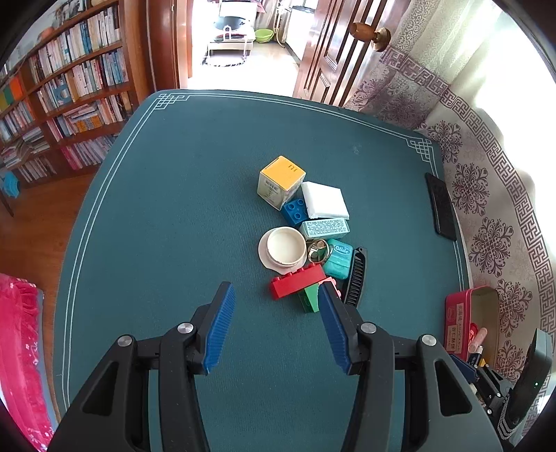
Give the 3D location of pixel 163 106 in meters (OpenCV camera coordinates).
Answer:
(-0.243, -0.274, 0.360)

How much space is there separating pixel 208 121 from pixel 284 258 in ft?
0.980

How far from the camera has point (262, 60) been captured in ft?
7.257

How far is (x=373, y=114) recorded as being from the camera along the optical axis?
429mm

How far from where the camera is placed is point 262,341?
0.758 ft

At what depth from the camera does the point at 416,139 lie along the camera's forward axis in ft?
1.452

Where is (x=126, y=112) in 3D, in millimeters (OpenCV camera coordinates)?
(-827, -665, 832)

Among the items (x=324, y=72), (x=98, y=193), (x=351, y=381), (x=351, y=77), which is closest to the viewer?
(x=351, y=381)

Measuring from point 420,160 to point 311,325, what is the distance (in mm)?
477

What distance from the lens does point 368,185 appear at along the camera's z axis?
35.5cm

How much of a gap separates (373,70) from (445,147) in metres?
0.301

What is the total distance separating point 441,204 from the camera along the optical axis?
370 mm

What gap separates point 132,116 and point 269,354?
51.4 cm

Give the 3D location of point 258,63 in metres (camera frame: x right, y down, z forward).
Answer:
(-0.222, -2.213, 2.147)

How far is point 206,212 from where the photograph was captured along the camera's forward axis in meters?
0.284

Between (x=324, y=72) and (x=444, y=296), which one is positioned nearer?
(x=444, y=296)

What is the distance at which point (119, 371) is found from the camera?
0.153 ft

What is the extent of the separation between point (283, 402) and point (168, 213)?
295 millimetres

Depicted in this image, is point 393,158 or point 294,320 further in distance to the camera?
point 393,158

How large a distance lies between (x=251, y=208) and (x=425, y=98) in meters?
0.479

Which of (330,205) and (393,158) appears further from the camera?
(393,158)

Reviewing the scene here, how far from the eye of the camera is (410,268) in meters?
0.302

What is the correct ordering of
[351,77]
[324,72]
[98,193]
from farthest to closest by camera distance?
[324,72], [351,77], [98,193]
